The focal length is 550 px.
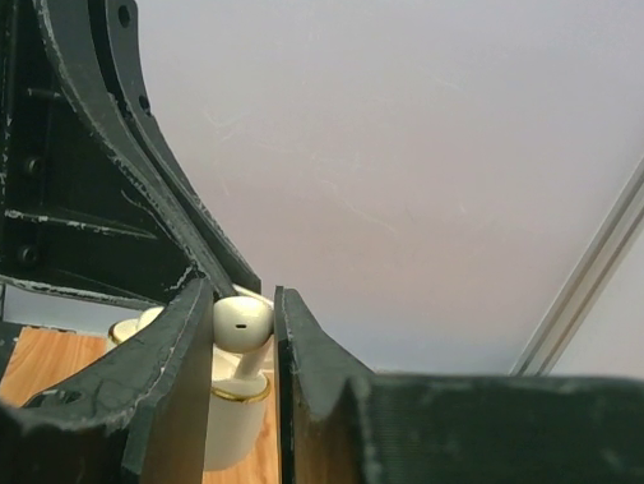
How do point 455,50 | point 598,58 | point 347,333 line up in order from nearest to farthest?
point 455,50 → point 598,58 → point 347,333

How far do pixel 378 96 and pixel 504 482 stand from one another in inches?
23.04

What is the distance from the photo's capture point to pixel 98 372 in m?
0.082

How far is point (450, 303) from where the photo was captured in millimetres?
747

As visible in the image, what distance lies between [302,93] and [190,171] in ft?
0.478

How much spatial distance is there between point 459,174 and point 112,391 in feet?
2.039

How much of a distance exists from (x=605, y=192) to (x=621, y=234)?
6.0 centimetres

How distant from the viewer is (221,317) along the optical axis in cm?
11.5

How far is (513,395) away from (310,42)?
55.5 centimetres

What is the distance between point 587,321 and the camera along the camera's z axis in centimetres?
78.0

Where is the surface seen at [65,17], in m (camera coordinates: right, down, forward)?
(-0.076, -0.066, 0.153)

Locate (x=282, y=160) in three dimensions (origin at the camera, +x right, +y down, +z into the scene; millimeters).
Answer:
(-45, -90, 600)

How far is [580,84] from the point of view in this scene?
2.093 ft

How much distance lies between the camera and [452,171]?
654mm

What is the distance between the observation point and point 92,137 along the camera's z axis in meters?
0.166

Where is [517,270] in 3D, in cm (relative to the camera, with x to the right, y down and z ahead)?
(25.3, 3.6, 74.6)

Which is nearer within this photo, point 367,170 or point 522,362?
point 367,170

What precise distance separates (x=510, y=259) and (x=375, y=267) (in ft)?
0.595

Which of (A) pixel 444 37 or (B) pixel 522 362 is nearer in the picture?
(A) pixel 444 37

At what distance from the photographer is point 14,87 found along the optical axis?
0.153 m

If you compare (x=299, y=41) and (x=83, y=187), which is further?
(x=299, y=41)

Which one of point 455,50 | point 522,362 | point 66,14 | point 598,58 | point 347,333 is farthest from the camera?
point 522,362

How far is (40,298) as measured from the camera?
1.991ft
